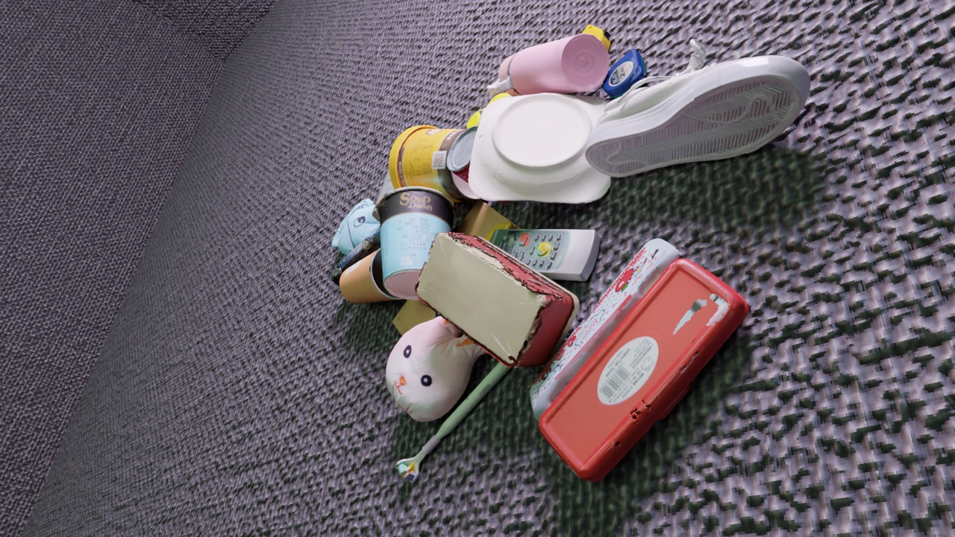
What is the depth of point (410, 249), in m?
0.844
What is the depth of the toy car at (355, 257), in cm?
106.8
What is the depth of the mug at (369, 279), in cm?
99.4
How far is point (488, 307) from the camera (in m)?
0.671
